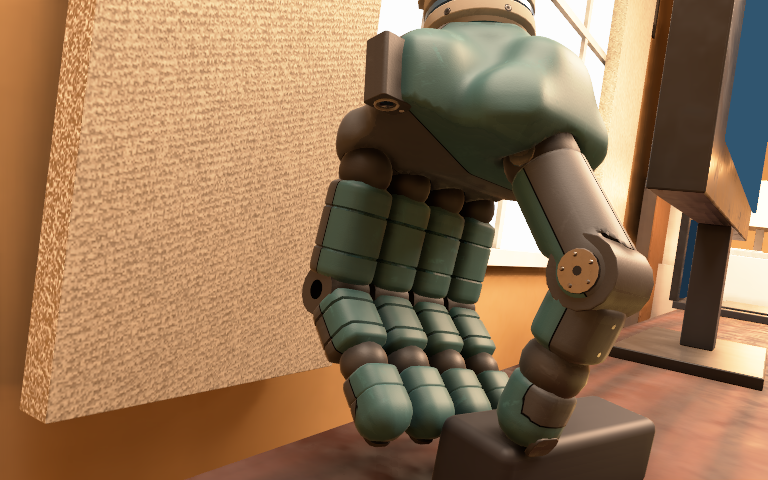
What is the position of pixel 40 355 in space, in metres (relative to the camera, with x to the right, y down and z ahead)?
(-0.373, 0.125, 0.658)

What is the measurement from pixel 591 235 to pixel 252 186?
2.203 ft

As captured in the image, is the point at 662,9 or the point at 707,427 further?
the point at 662,9

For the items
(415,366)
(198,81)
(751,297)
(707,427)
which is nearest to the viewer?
(415,366)

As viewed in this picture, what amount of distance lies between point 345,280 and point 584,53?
85.71 inches

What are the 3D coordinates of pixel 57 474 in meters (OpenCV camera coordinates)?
(-0.416, 0.299, 0.772)

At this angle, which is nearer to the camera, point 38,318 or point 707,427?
point 707,427

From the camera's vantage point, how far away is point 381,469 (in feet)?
1.007

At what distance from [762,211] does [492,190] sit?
2453 millimetres

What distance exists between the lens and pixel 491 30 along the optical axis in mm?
293

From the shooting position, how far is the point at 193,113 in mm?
752

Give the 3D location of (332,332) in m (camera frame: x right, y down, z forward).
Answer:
(-0.024, 0.043, 0.283)

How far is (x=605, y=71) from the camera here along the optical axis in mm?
2439

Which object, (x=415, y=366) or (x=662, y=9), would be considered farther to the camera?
(x=662, y=9)

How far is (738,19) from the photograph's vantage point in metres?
0.503

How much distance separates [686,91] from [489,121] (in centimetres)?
30.5

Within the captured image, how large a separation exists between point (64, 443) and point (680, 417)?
2.354 feet

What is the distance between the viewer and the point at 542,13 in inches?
73.42

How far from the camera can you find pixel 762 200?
2.338m

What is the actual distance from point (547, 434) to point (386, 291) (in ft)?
0.352

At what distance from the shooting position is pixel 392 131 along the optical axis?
0.951ft

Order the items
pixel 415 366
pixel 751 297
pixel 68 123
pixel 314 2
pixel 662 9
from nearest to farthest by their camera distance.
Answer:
pixel 415 366
pixel 68 123
pixel 314 2
pixel 751 297
pixel 662 9

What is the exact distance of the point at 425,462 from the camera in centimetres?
32.4
